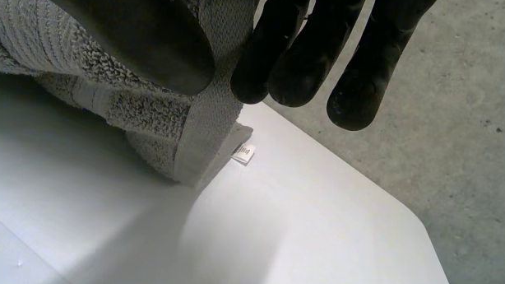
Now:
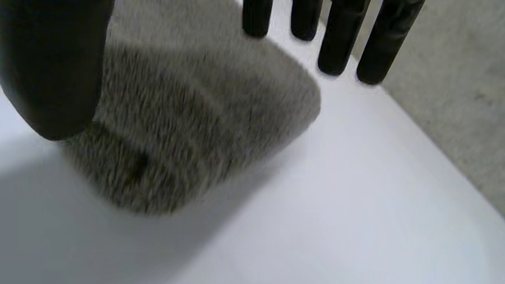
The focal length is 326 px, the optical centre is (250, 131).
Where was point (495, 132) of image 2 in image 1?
[374, 129]
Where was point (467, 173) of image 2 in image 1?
[364, 170]
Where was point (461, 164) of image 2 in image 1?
[357, 163]
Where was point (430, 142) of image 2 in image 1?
[325, 149]
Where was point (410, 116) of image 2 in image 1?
[303, 130]
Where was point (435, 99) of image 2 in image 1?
[319, 110]
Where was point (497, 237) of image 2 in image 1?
[395, 220]
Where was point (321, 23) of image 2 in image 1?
hidden
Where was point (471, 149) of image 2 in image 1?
[360, 148]
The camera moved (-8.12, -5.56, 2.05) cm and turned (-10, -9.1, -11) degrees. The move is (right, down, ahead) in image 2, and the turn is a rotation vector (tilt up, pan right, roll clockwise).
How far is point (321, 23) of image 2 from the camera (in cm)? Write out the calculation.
Same point in image 1: hidden, so can't triangulate
Depth by eye ≈ 62.2 cm
